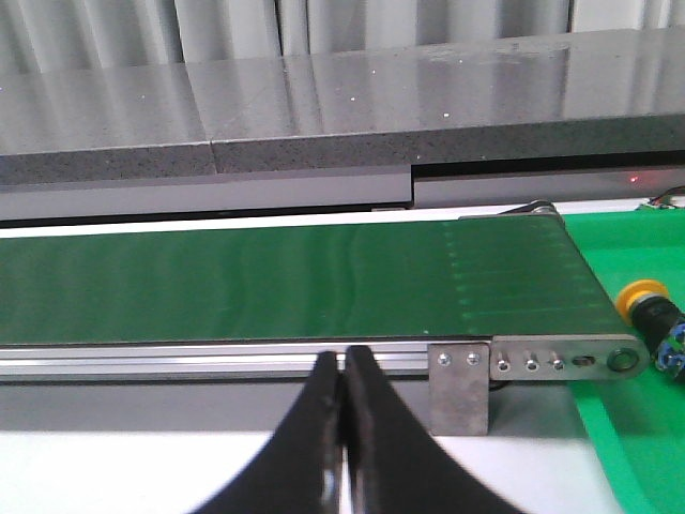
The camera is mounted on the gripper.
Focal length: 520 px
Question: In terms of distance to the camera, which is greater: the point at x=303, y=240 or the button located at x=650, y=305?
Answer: point at x=303, y=240

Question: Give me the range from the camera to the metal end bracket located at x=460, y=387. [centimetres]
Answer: 29.8

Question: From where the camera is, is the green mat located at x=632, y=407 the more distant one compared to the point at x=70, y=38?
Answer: no

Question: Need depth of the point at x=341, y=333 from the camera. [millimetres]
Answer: 301

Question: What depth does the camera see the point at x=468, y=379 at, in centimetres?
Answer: 29.5

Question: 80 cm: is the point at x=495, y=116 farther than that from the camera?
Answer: no

